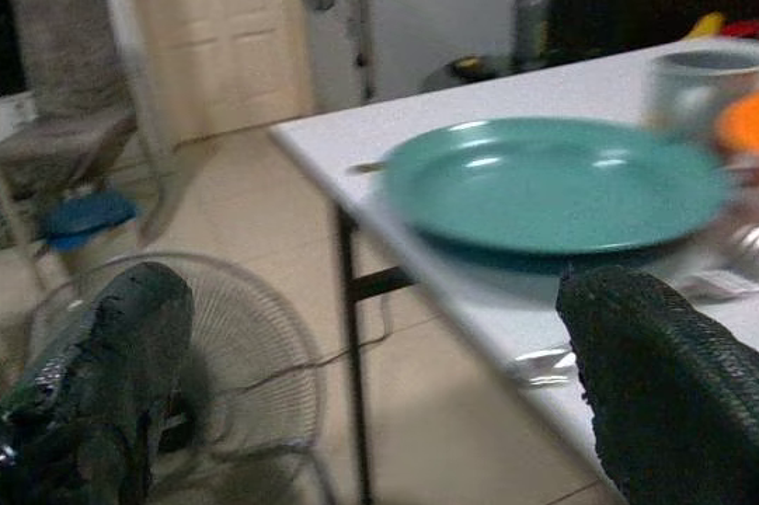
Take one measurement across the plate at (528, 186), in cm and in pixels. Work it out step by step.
Real size: about 21.4 cm
Opposite edges: (385, 186), (728, 186)
Size in the image = 728 - 385 = 343 px
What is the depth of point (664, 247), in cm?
34.7
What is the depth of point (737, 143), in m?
0.38
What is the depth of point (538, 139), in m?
0.46
